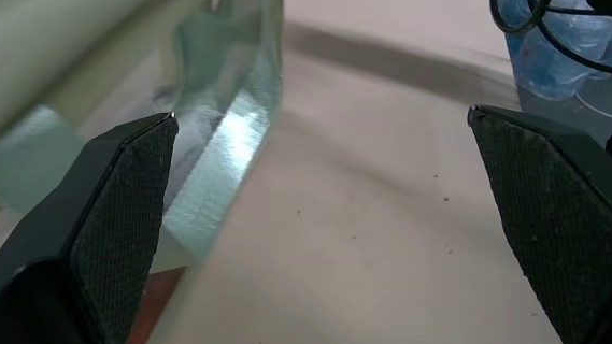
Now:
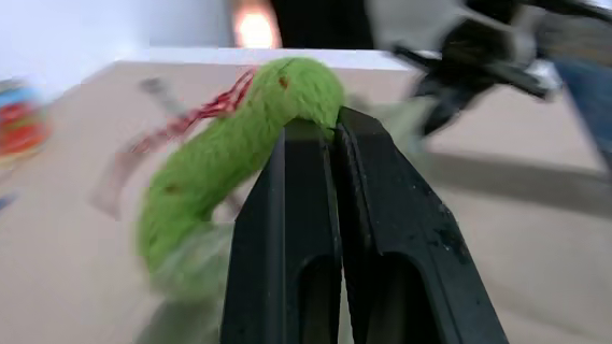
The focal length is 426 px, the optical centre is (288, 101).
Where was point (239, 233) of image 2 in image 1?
on the gripper
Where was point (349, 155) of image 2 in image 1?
on the gripper
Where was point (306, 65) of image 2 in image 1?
moved
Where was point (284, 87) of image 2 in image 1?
moved
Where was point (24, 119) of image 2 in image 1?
out of view
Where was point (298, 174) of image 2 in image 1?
on the gripper
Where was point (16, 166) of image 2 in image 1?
out of view
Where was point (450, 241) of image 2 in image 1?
on the gripper
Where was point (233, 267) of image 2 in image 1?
on the gripper
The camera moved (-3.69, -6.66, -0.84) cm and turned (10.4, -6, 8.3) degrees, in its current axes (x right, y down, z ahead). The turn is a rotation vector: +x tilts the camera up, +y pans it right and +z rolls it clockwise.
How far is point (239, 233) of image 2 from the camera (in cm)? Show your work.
Match in image 1: it moves with the camera, so can't triangulate
Depth by eye ~ 6.4 cm
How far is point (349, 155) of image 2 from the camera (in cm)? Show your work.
Match in image 1: it moves with the camera, so can't triangulate
Depth by eye ~ 7.4 cm
